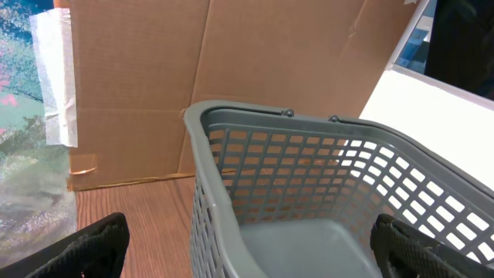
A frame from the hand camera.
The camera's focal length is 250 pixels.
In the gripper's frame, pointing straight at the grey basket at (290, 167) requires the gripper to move down.
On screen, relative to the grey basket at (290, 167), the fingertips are lower.
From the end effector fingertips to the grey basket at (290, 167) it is 0.36 meters.
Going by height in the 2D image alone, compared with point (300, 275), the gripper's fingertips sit higher.
